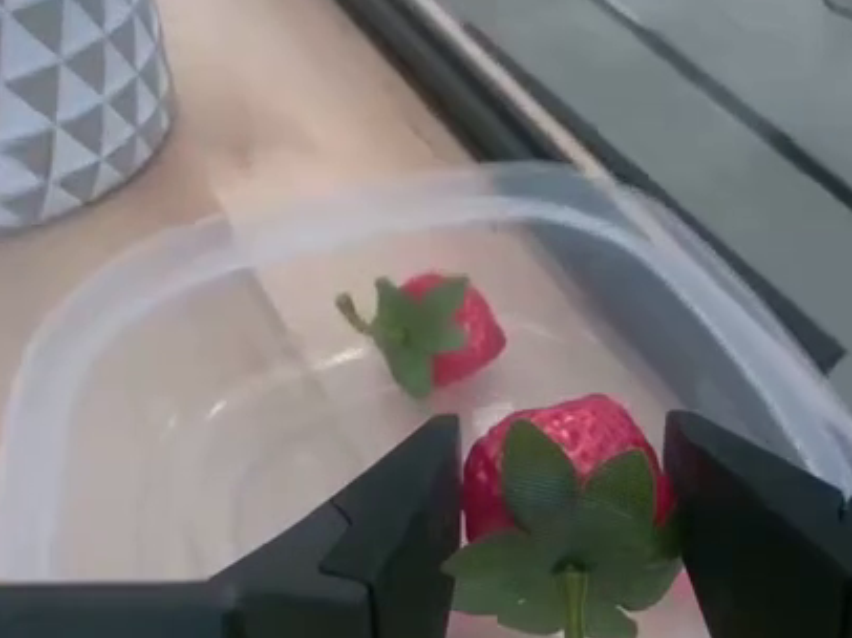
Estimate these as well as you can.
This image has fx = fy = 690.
In a coordinate system for this image where y increases upward, would the green leafy cap at pixel (416, 330) get a higher y value than the toy strawberry at pixel (565, 561)?
Answer:
yes
If a cord tied at the lens exactly reached the green leafy cap at pixel (416, 330), would it be too short for the red strawberry at pixel (588, 422)?
Answer:
no
Towing the green leafy cap at pixel (416, 330) and the red strawberry at pixel (588, 422) away from the lens together, is the green leafy cap at pixel (416, 330) the trailing one?
Answer:
no
To centre the toy strawberry at pixel (565, 561) in the photo, should the camera be panned right or left?
Answer:
right
If the camera were centred on the green leafy cap at pixel (416, 330) and should pan to centre the red strawberry at pixel (588, 422), which pan direction would be an error, right or left?
Answer:
left
Picture this frame reflected across its vertical center line. On which side of the toy strawberry at pixel (565, 561), left or right, does the green leafy cap at pixel (416, 330) land?
Answer:
right
